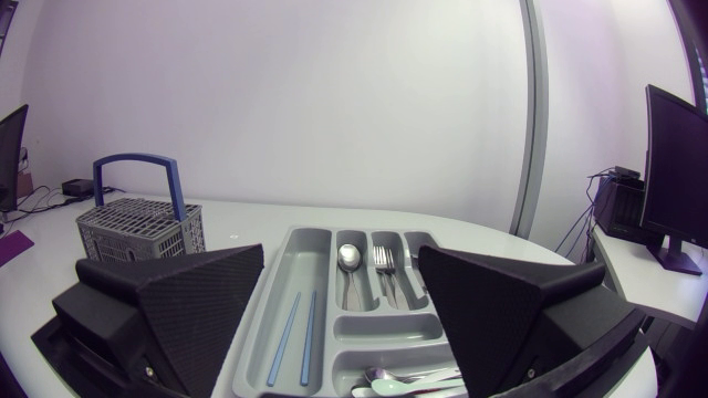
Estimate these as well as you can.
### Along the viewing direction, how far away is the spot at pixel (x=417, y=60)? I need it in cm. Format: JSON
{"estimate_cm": 72.0}

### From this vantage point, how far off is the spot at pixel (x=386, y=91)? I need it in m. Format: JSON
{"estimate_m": 0.746}

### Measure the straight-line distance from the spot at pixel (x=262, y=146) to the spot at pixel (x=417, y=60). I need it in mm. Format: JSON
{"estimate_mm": 578}

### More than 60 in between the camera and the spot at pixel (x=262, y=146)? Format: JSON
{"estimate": false}

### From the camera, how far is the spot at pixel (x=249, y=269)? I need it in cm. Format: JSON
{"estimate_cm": 8.5}

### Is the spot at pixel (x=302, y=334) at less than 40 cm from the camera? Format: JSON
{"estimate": true}

